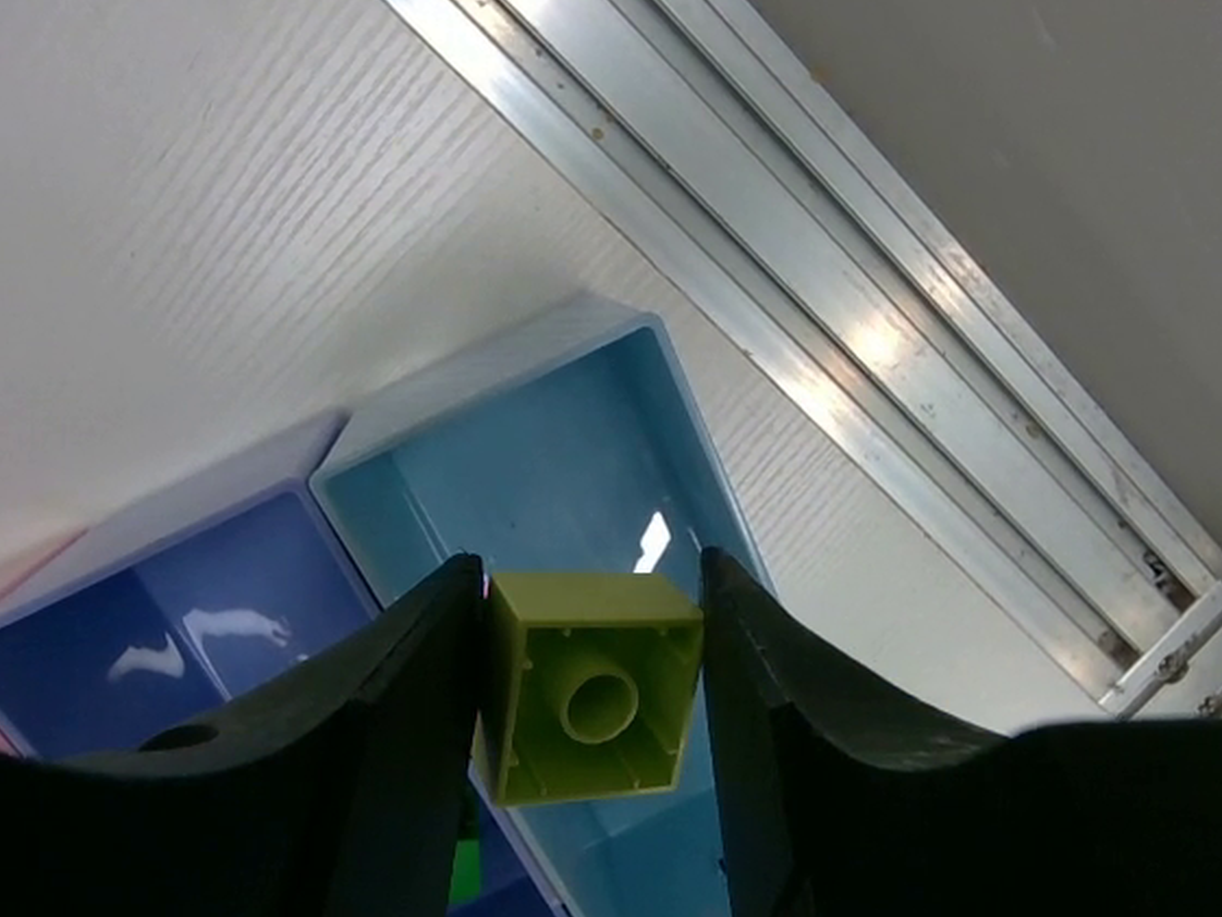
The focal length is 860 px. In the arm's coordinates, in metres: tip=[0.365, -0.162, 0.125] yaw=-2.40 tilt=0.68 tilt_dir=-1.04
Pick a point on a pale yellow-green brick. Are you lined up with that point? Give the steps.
Pale yellow-green brick: pixel (587, 685)
Where the gripper would land, going straight down: (592, 568)
Offset right in the picture ≈ -0.004 m
Offset up in the picture ≈ -0.010 m
Picture right, in the arm's axes = (cos(yaw), sin(yaw)) = (cos(-2.40), sin(-2.40)) = (-0.737, -0.675)
Picture up, in the arm's axes = (-sin(yaw), cos(yaw)) = (0.675, -0.737)
Move = offset right × picture right + offset up × picture up = -0.004 × (-0.737, -0.675) + (-0.010) × (0.675, -0.737) = (-0.004, 0.010) m
Target = tip + move = (0.365, -0.162) + (-0.004, 0.010) = (0.361, -0.152) m
Length of the move = √((-0.004)² + 0.010²) = 0.011 m
Lined up (within 0.02 m)? 0.011 < 0.02, so yes
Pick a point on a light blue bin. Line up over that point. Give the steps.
Light blue bin: pixel (576, 462)
Where the gripper would land, going straight down: (592, 568)
Offset right in the picture ≈ 0.007 m
Offset up in the picture ≈ -0.001 m
Picture right, in the arm's axes = (cos(yaw), sin(yaw)) = (cos(-2.40), sin(-2.40)) = (-0.737, -0.675)
Picture up, in the arm's axes = (-sin(yaw), cos(yaw)) = (0.675, -0.737)
Move = offset right × picture right + offset up × picture up = 0.007 × (-0.737, -0.675) + (-0.001) × (0.675, -0.737) = (-0.006, -0.004) m
Target = tip + move = (0.365, -0.162) + (-0.006, -0.004) = (0.359, -0.166) m
Length of the move = √((-0.006)² + (-0.004)²) = 0.007 m
Lined up already (within 0.02 m)? 0.007 < 0.02, so yes
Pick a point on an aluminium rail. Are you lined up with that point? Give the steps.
Aluminium rail: pixel (793, 299)
Where the gripper would land, going straight down: (592, 568)
Offset right in the picture ≈ 0.076 m
Offset up in the picture ≈ 0.042 m
Picture right, in the arm's axes = (cos(yaw), sin(yaw)) = (cos(-2.40), sin(-2.40)) = (-0.737, -0.675)
Picture up, in the arm's axes = (-sin(yaw), cos(yaw)) = (0.675, -0.737)
Move = offset right × picture right + offset up × picture up = 0.076 × (-0.737, -0.675) + 0.042 × (0.675, -0.737) = (-0.028, -0.082) m
Target = tip + move = (0.365, -0.162) + (-0.028, -0.082) = (0.337, -0.244) m
Length of the move = √((-0.028)² + (-0.082)²) = 0.087 m
Lined up (within 0.02 m)? 0.087 ≥ 0.02, so no
